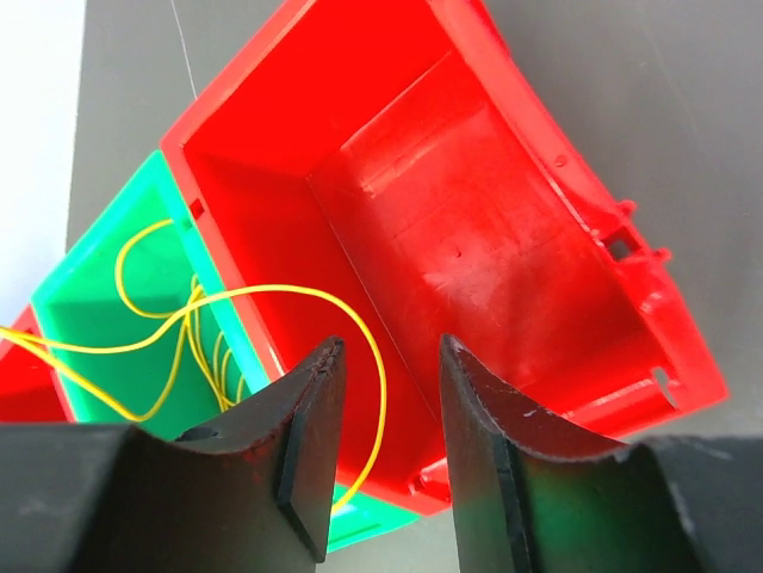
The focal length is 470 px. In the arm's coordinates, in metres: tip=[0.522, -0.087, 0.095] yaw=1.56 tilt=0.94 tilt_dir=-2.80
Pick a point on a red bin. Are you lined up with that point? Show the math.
Red bin: at (477, 215)
Where the gripper would land, going straight down: (458, 327)
Gap right in the image ≈ 0.009 m
Gap up in the image ≈ 0.050 m
Image right, in the arm's axes = (cos(yaw), sin(yaw)) = (cos(1.56), sin(1.56)) = (0.011, 1.000)
Image up, in the arm's axes = (-sin(yaw), cos(yaw)) = (-1.000, 0.011)
Move = gap right * image right + gap up * image up = 0.009 * (0.011, 1.000) + 0.050 * (-1.000, 0.011) = (-0.050, 0.010) m
New position = tip + move = (0.522, -0.087) + (-0.050, 0.010) = (0.472, -0.077) m
Length of the move = sqrt((-0.050)^2 + 0.010^2) = 0.051 m
Lined up (within 0.02 m)? 0.051 >= 0.02, so no
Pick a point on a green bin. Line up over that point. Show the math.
Green bin: at (95, 310)
Where the gripper would land, going straight down: (458, 327)
Gap right in the image ≈ -0.170 m
Gap up in the image ≈ 0.007 m
Image right, in the arm's axes = (cos(yaw), sin(yaw)) = (cos(1.56), sin(1.56)) = (0.011, 1.000)
Image up, in the arm's axes = (-sin(yaw), cos(yaw)) = (-1.000, 0.011)
Move = gap right * image right + gap up * image up = -0.170 * (0.011, 1.000) + 0.007 * (-1.000, 0.011) = (-0.009, -0.170) m
New position = tip + move = (0.522, -0.087) + (-0.009, -0.170) = (0.513, -0.257) m
Length of the move = sqrt((-0.009)^2 + (-0.170)^2) = 0.170 m
Already lined up (within 0.02 m)? 0.170 >= 0.02, so no
